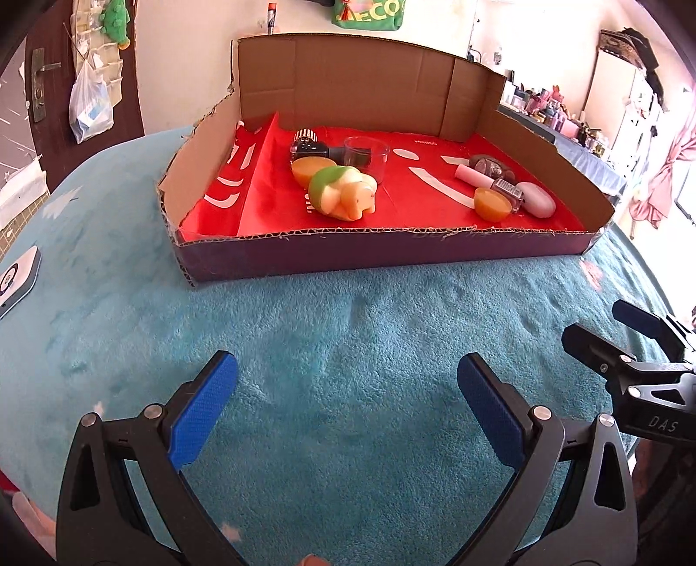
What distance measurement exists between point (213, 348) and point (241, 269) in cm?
4.3

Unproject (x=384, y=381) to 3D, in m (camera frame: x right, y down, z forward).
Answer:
(0.018, 0.046, 0.114)

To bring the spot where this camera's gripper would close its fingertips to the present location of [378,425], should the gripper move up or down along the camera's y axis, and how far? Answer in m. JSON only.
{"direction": "down", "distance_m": 0.027}

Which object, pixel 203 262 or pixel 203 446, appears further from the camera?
pixel 203 262

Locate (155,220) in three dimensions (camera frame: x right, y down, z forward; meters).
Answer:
(-0.153, -0.046, 0.174)

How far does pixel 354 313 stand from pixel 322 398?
48 millimetres

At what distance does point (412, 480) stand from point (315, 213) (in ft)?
0.558

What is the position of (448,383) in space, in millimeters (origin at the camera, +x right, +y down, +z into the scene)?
(49, 50, 115)

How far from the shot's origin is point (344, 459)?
0.089 m

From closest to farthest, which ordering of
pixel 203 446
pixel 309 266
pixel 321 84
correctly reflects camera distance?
pixel 203 446 → pixel 309 266 → pixel 321 84

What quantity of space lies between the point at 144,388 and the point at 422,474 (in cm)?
13.0

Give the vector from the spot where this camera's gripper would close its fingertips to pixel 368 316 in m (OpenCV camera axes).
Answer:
(0.012, -0.015, 0.006)

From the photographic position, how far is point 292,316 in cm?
13.2

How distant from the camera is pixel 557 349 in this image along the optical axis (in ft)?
0.423

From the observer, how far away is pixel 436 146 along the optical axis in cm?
32.5

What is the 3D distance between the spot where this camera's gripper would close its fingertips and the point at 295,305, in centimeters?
3.4

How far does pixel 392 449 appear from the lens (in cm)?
9.3

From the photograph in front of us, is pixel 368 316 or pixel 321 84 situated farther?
pixel 321 84

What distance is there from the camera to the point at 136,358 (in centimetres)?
10.2

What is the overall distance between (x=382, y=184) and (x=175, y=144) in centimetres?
30.1

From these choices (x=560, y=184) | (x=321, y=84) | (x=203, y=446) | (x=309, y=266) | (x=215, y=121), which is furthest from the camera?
(x=321, y=84)

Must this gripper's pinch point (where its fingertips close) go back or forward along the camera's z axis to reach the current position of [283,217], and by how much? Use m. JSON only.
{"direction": "forward", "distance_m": 0.044}

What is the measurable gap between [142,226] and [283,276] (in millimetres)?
138

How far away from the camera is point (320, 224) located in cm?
17.7

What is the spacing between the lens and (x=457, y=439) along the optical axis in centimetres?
9.5

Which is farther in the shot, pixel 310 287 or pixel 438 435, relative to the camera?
pixel 310 287

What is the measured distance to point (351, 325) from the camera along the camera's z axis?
133mm
